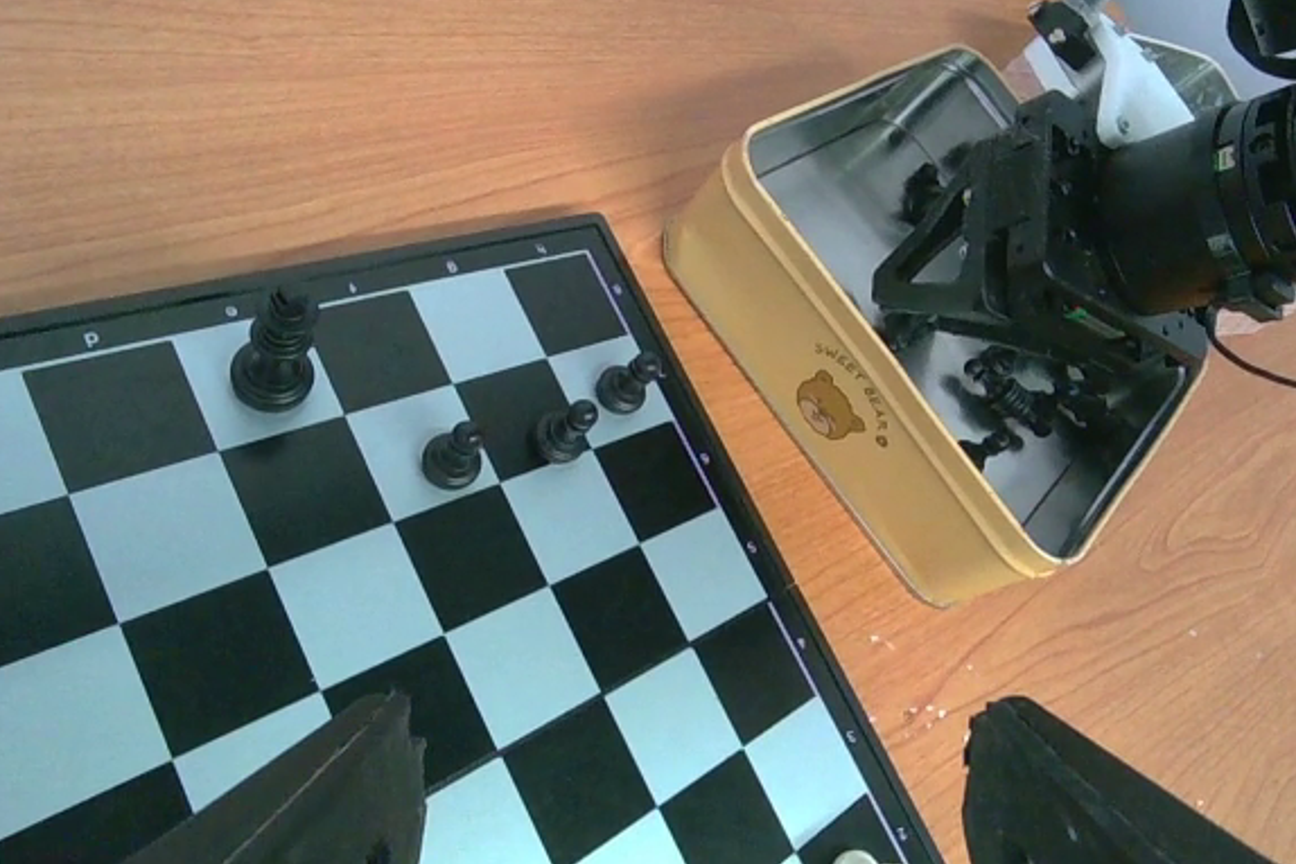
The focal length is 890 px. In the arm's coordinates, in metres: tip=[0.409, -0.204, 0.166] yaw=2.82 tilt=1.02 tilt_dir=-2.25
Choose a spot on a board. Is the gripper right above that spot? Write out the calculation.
Board: at (202, 571)
Spot straight below the gripper: (407, 833)
Gap right in the image ≈ -0.055 m
Gap up in the image ≈ 0.053 m
Image right, in the arm's axes = (cos(yaw), sin(yaw)) = (cos(2.82), sin(2.82)) = (-0.949, 0.316)
Image up, in the arm's axes = (-sin(yaw), cos(yaw)) = (-0.316, -0.949)
Move = gap right * image right + gap up * image up = -0.055 * (-0.949, 0.316) + 0.053 * (-0.316, -0.949) = (0.035, -0.068) m
Goal = tip + move = (0.409, -0.204) + (0.035, -0.068) = (0.444, -0.272) m
Length of the move = sqrt(0.035^2 + (-0.068)^2) = 0.076 m
Lined up (within 0.02 m)? 0.076 >= 0.02, so no
